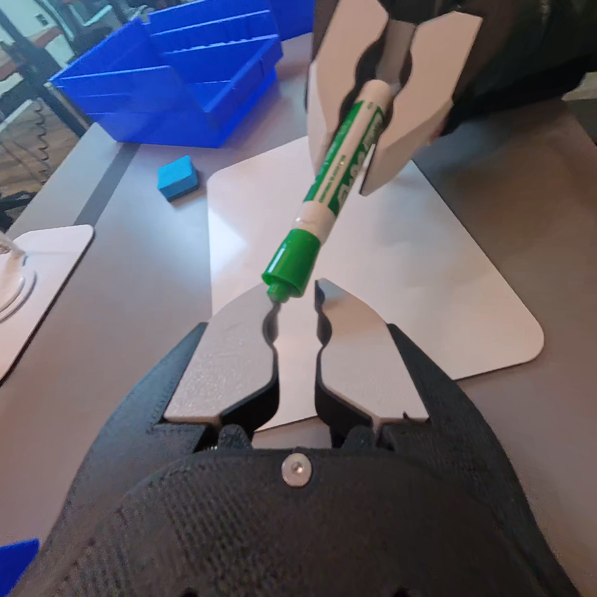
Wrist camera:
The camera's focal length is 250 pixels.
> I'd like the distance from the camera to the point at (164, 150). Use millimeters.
approximately 411 mm
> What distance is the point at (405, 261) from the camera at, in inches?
approximately 8.2 in
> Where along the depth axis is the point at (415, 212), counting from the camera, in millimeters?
approximately 229 mm
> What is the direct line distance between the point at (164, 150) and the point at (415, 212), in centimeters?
approximately 40.8 cm
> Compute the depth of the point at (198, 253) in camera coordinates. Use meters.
approximately 0.276 m
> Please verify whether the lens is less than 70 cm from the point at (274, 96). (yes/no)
yes
